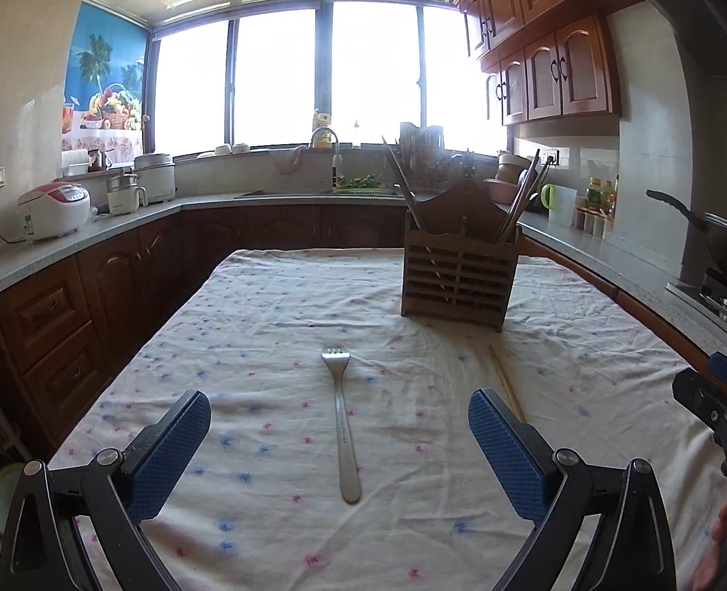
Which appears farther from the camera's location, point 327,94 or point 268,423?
point 327,94

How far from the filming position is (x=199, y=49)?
1.549 metres

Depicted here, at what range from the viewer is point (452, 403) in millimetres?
264

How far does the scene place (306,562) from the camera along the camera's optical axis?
126 mm

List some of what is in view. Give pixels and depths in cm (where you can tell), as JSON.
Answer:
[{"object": "sink", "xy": [300, 192]}, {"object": "steel fork", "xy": [342, 419], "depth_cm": 24.1}, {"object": "wooden chopstick", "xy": [506, 383], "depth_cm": 28.6}, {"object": "wooden slatted utensil holder", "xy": [459, 276], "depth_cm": 38.5}, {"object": "flowered tablecloth", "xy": [260, 333], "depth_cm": 35.7}]

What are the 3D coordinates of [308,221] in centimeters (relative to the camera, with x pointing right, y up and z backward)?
(-24.2, 33.4, -137.6)

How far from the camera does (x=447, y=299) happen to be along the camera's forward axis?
1.323 ft

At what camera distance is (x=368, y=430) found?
23.2 centimetres

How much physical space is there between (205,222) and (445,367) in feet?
4.593

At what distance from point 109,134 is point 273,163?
115.0 centimetres

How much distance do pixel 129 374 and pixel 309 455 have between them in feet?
0.711

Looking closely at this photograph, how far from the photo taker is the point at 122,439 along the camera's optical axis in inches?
7.12

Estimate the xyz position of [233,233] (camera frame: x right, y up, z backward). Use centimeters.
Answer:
(-60.7, 29.6, -138.0)

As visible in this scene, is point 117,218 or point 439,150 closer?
point 117,218

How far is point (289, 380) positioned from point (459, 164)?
1.715 metres

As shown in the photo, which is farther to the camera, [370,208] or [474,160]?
[474,160]

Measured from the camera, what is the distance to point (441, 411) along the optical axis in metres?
0.255

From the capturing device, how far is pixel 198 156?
5.822ft
